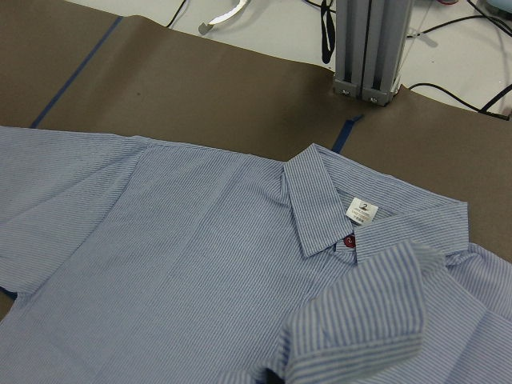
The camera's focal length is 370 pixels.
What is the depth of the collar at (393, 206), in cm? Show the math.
True size ≈ 16.8 cm
Edge pixels: (290, 199), (466, 212)
Size in pixels = √((466 − 290)² + (212 − 199)²) = 176 px
Depth = focal length × true size / size in pixels = 370 × 16.8 / 176 = 35.3 cm
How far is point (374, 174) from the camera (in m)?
0.387
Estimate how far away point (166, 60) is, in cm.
51.7
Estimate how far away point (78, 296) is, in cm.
39.0
